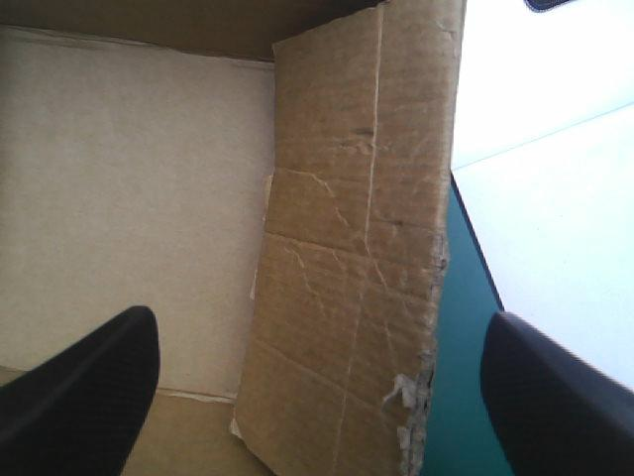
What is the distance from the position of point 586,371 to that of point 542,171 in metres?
0.186

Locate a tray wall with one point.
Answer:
[357,249]

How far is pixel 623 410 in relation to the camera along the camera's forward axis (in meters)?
0.078

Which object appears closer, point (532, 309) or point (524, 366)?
point (524, 366)

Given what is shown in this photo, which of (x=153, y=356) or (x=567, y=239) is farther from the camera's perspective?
(x=567, y=239)

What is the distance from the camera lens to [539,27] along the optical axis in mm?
258

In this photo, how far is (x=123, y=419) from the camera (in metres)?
0.103

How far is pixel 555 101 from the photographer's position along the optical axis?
257 millimetres

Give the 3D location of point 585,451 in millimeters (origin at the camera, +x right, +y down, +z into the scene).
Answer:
(44, 38, 80)

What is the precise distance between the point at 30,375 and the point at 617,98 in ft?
0.921

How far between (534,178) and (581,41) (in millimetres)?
75

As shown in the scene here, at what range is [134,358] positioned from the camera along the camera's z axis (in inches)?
4.19

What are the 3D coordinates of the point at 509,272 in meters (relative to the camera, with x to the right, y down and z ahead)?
(0.101, 0.030, 0.256)

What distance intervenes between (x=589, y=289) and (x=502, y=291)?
4.4cm

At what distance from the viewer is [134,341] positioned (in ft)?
0.348

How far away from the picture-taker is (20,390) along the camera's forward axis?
3.17 inches

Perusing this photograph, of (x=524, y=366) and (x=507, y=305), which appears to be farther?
(x=507, y=305)

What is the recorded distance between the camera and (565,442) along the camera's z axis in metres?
0.086
